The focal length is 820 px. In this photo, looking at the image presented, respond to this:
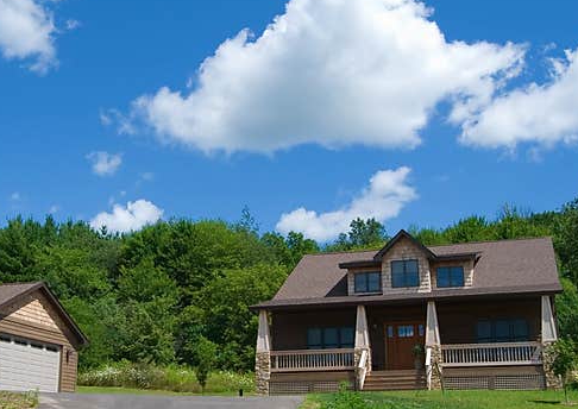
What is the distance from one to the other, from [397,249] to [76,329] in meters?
14.1

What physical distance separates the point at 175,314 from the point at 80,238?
21.8 meters

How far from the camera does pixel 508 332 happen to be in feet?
105

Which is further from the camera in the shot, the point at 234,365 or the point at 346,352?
the point at 234,365

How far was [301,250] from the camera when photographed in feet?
233

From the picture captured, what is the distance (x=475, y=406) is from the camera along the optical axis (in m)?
21.6

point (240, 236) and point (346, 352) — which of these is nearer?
point (346, 352)

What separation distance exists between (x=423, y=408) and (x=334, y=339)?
13.9 metres

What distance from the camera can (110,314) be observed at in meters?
52.9

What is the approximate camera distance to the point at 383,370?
108 ft

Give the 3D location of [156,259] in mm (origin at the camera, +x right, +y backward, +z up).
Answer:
(-10946, -66639, -4582)

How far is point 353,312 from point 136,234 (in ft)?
135

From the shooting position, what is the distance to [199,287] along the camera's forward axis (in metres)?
63.4

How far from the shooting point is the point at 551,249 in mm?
34817

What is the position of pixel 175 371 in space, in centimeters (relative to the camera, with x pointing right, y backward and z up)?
(-548, -3894, -808)

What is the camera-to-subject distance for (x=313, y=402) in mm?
20843

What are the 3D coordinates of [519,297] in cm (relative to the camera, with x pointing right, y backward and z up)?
(873, -3155, -357)

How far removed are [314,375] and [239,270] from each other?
2534 centimetres

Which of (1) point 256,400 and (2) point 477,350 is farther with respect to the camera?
(2) point 477,350

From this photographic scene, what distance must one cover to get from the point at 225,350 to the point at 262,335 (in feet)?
55.2

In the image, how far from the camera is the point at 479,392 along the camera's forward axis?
1051 inches

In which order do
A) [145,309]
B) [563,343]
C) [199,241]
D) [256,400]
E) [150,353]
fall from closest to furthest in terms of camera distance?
[256,400]
[563,343]
[150,353]
[145,309]
[199,241]

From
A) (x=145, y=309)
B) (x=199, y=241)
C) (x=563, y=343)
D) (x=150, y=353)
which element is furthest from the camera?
(x=199, y=241)
